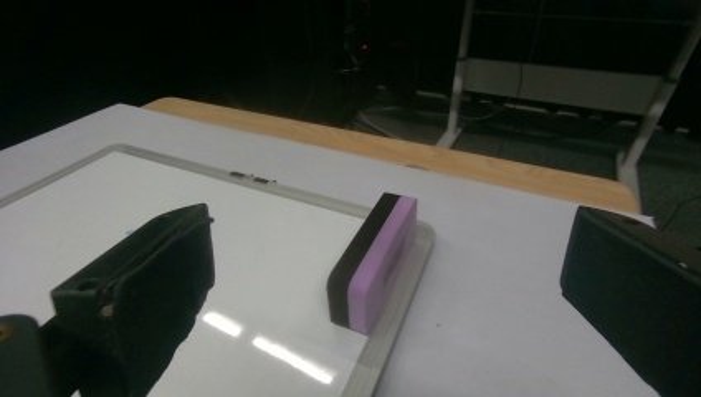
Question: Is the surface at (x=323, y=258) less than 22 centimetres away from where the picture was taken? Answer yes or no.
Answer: no

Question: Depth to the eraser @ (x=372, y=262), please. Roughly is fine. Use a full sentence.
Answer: The z-distance from the camera to the eraser @ (x=372, y=262) is 24 centimetres.

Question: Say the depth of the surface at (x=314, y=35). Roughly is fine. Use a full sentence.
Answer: From the lens, the surface at (x=314, y=35) is about 154 centimetres away.

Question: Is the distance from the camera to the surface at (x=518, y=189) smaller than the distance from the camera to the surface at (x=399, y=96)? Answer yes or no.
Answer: yes

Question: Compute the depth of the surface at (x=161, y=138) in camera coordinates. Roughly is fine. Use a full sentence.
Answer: The surface at (x=161, y=138) lies at roughly 53 centimetres from the camera.

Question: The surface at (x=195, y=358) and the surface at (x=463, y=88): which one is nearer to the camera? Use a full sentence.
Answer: In the depth comparison of the surface at (x=195, y=358) and the surface at (x=463, y=88), the closer one is the surface at (x=195, y=358).

